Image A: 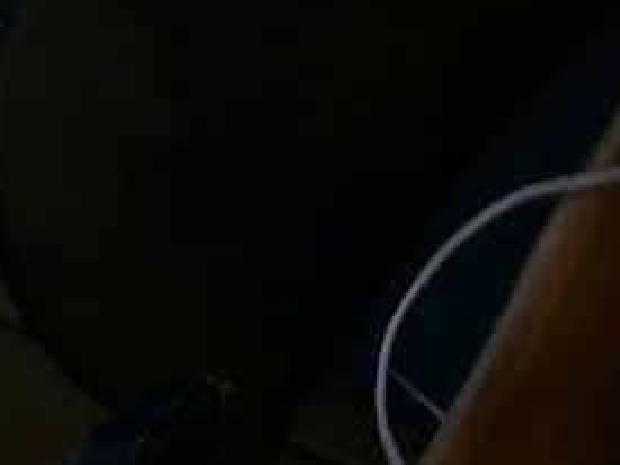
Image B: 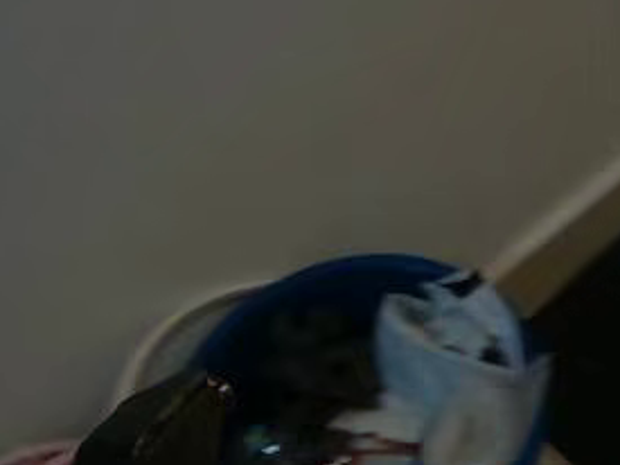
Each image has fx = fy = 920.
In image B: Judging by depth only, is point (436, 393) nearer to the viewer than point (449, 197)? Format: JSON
{"answer": true}
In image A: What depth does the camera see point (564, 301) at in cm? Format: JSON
{"answer_cm": 33.5}
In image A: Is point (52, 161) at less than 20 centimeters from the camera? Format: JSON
{"answer": false}
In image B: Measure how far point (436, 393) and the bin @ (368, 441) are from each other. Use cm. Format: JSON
{"answer_cm": 6.4}
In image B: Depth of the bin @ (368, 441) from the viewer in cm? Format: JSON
{"answer_cm": 69.6}
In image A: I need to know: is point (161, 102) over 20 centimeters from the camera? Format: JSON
{"answer": true}
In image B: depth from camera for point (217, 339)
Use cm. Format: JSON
{"answer_cm": 71.0}
